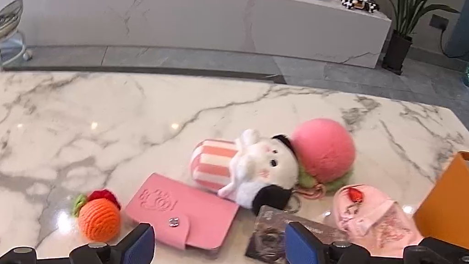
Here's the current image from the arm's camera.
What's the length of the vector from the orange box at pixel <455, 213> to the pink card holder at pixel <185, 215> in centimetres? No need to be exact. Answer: It comes to 30 centimetres.
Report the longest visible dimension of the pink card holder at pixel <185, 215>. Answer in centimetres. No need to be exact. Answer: 10 centimetres end to end.
